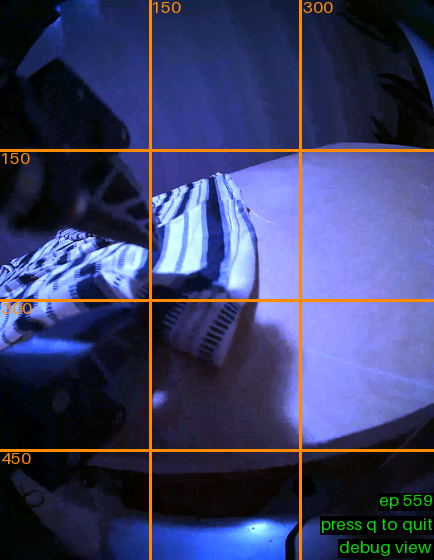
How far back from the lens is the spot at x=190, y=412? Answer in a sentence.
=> The camera sees the spot at x=190, y=412 at a depth of 6.3 centimetres.
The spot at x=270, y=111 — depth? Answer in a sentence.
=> In camera coordinates, the spot at x=270, y=111 has a depth of 84.7 centimetres.
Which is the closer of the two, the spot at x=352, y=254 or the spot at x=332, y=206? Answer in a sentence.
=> The nearer to the camera, of the spot at x=352, y=254 and the spot at x=332, y=206, is the spot at x=352, y=254.
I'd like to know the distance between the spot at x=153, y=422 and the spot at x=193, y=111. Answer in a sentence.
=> The spot at x=193, y=111 lies at a distance from the spot at x=153, y=422 of about 112.7 centimetres.
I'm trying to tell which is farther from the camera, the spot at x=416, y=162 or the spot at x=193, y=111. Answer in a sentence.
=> Between the spot at x=416, y=162 and the spot at x=193, y=111, the greater distance from the camera belongs to the spot at x=193, y=111.
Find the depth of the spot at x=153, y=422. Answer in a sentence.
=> Measured from the camera, the spot at x=153, y=422 is 6.3 centimetres away.
